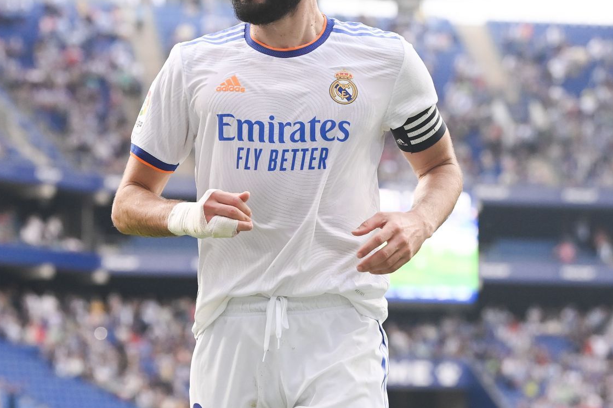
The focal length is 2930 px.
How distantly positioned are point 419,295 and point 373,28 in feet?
206

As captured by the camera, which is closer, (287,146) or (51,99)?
(287,146)

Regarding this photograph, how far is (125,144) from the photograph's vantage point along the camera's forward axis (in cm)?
7907

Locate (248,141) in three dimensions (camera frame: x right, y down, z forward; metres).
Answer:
(-0.20, -0.21, 9.90)

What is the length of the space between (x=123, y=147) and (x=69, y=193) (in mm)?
2148

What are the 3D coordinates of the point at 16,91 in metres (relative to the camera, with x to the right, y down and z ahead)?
(-7.87, -3.05, 79.65)

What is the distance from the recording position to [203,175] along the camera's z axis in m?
10.2

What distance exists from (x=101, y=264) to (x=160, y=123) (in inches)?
2582

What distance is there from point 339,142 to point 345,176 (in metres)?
0.15

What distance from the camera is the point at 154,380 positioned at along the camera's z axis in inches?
2613

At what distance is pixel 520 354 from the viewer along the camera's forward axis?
7544cm

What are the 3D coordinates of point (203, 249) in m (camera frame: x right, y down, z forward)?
(-0.36, 0.16, 10.24)

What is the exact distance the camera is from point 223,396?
32.5 ft

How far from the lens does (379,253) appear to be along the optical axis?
926cm

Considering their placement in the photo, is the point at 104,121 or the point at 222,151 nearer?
the point at 222,151

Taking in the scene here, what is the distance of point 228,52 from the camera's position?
1016 cm

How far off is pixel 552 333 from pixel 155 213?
70.1m

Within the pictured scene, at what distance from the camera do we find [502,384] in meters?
73.7

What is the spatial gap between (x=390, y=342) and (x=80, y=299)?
8.64m

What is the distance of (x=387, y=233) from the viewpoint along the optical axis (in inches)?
364
